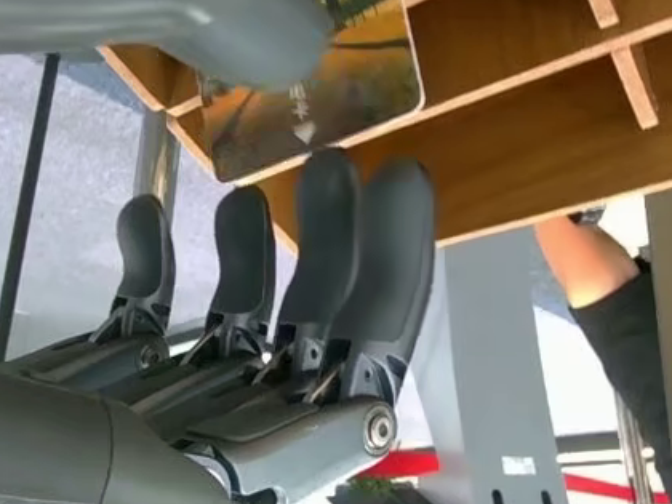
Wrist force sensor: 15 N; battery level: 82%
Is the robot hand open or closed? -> The hand is open, with its fingers extended.
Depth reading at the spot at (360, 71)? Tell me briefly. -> About 5.3 in from the camera.
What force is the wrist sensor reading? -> The wrist force sensor reads 15 N.
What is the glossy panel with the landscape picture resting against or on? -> The wooden compartmented unit.
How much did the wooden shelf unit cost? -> Can't tell from the photo.
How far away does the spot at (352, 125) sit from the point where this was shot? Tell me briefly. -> About 5.4 in from the camera.
